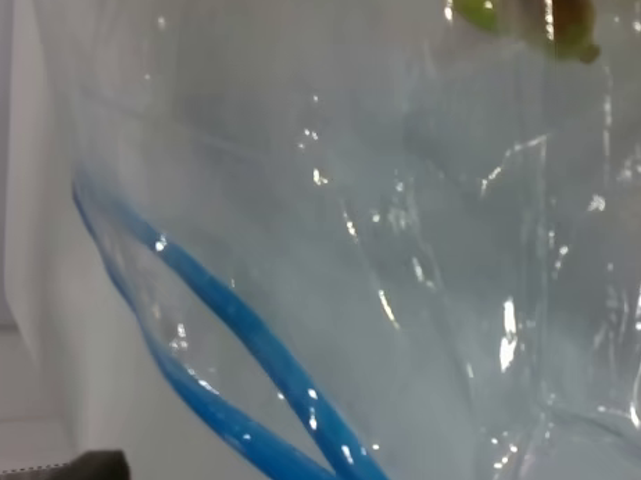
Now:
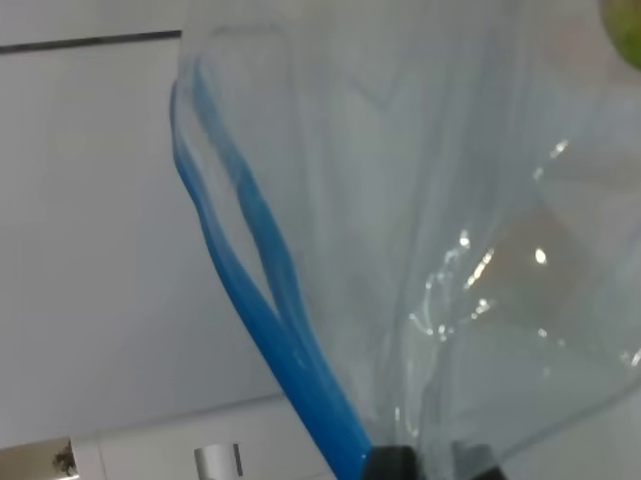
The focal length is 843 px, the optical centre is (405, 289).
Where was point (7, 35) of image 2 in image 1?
out of view
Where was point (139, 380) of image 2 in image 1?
out of view
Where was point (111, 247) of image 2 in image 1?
out of view
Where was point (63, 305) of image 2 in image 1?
out of view
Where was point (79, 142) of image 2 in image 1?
out of view
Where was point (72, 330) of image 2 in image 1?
out of view
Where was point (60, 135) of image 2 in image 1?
out of view
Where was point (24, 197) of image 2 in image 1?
out of view
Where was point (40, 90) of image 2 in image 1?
out of view
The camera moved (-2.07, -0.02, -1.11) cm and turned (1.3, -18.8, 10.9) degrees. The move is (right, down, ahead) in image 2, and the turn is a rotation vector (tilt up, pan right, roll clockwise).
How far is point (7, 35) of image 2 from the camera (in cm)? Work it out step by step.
Same point in image 1: out of view, so can't triangulate
Depth by eye ≈ 58.4 cm
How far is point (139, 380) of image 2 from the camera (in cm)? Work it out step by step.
Same point in image 1: out of view, so can't triangulate
Depth by eye ≈ 78.9 cm
